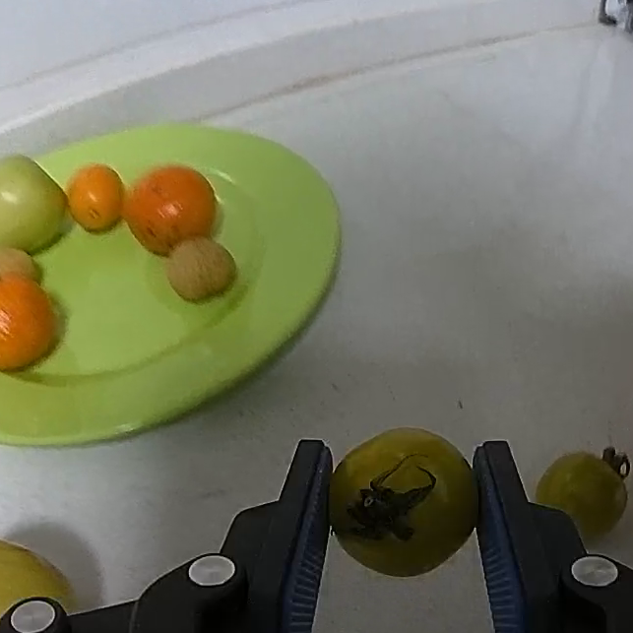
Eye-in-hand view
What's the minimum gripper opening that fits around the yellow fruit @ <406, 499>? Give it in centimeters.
2.7
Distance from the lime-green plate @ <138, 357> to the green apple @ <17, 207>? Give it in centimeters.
10.4
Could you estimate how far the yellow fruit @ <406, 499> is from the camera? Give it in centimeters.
10.1
